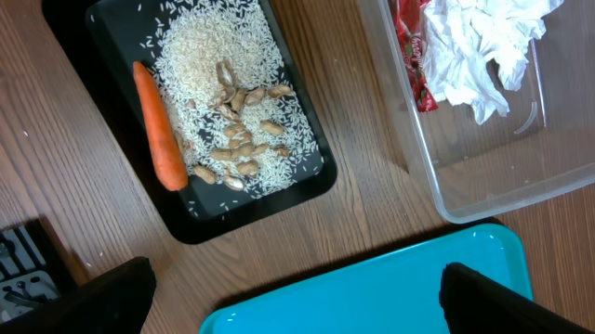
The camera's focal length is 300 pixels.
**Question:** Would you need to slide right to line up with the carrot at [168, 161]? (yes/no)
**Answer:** No

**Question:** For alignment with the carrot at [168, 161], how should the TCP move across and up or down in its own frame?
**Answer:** Left 133 millimetres and down 58 millimetres

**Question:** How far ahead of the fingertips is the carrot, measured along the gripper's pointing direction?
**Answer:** 208 millimetres

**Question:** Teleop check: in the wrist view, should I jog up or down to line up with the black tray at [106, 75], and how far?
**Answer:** Up 23 millimetres

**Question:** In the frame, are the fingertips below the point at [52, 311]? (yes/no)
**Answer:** No

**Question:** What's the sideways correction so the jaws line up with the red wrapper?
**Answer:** Right 94 millimetres

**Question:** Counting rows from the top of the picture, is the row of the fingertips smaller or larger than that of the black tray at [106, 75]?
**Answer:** Larger

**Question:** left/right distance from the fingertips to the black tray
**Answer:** Left 194 millimetres

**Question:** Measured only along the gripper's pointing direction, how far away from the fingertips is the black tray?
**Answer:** 241 millimetres

